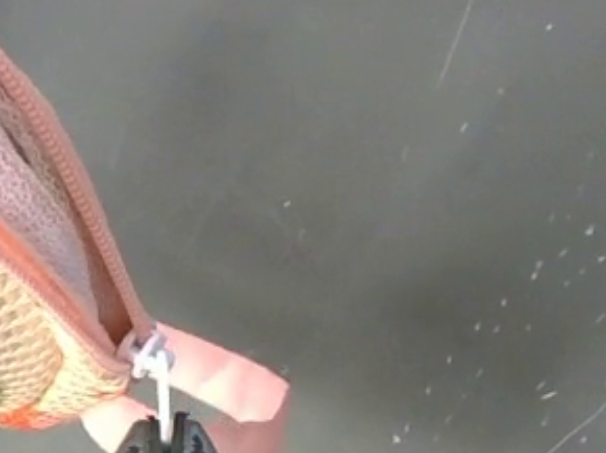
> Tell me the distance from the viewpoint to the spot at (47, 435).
~38.0 centimetres
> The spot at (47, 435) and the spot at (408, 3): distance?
~25.7 centimetres
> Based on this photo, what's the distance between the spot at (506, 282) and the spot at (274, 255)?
~9.7 centimetres
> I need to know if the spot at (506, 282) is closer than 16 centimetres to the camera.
No
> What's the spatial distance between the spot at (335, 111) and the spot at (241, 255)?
~7.4 centimetres
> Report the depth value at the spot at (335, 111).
~36.5 centimetres
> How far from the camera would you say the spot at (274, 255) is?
~35.7 centimetres
